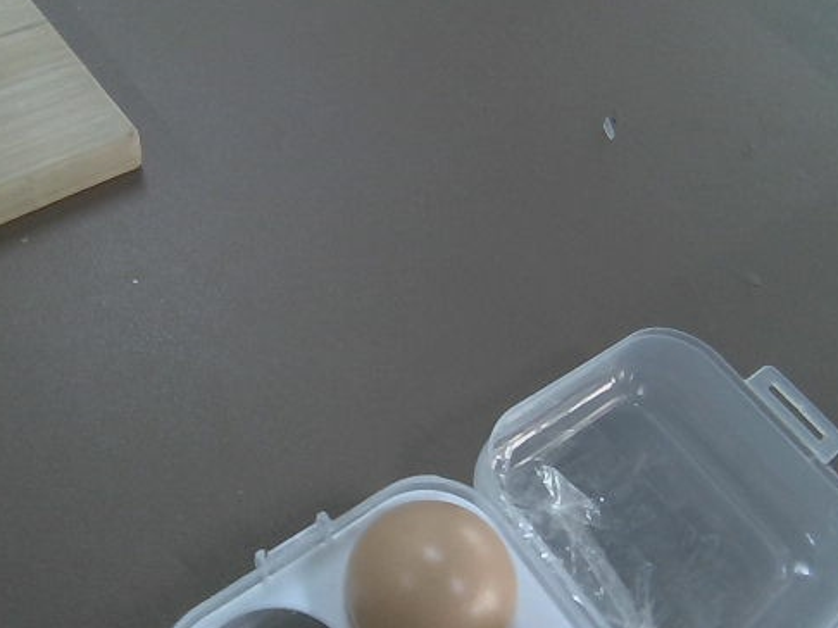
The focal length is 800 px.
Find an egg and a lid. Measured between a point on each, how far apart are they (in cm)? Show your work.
Egg: pixel (430, 584), depth ≈ 17.9 cm
Lid: pixel (668, 489), depth ≈ 26.7 cm
Offset across the image ≈ 8.7 cm
Depth offset = 26.7 − 17.9 = 8.8 cm
Distance = √(offset across the image² + depth offset²) = √(8.7² + 8.8²) = 12.4 cm
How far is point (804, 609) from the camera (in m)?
0.25
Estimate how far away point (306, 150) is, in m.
0.31
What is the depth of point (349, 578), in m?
0.19
